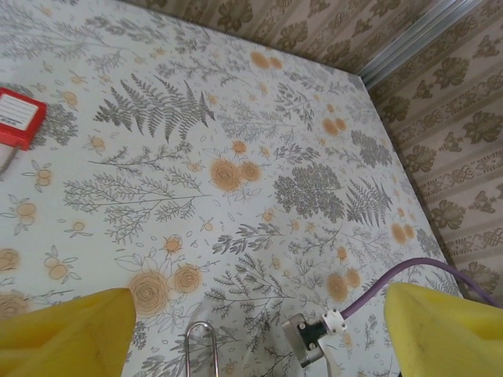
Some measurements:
Prompt: From this vantage point, how far off is the small red square padlock?
Response: ~10.8 inches.

Prompt: To get the tool pointing straight at the small red square padlock, which way do I go and by how much?
Response: Left 8.4 inches, up 0.5 inches.

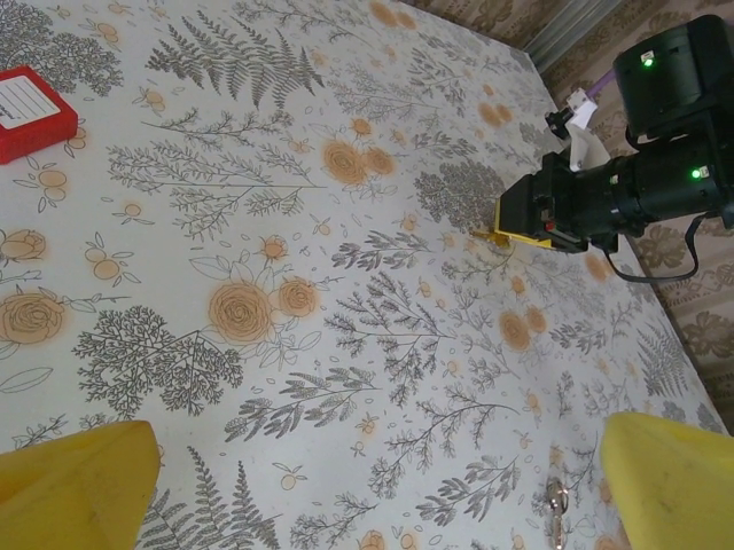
Prompt: From this vantage point, how far off is the white label at [24, 103]?
Response: ~9.4 inches.

Prompt: To get the tool pointing straight at the white label at [24, 103], which way do I go and by how much?
Response: Left 7.5 inches, up 2.0 inches.

